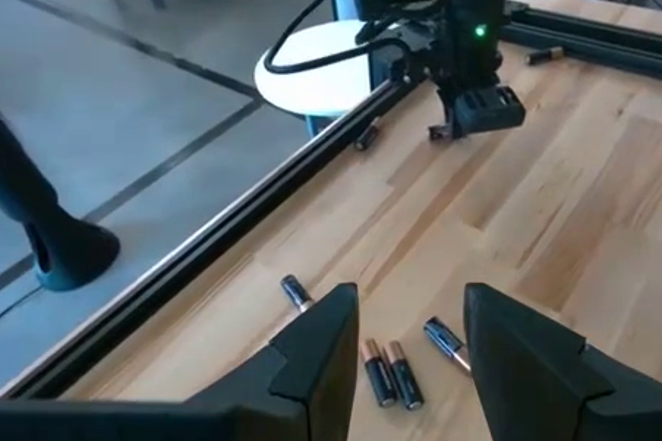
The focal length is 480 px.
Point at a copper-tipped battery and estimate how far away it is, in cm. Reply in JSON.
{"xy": [409, 390], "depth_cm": 32.4}
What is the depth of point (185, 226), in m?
1.710
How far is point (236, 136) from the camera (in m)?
2.060
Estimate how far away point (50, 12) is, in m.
3.219
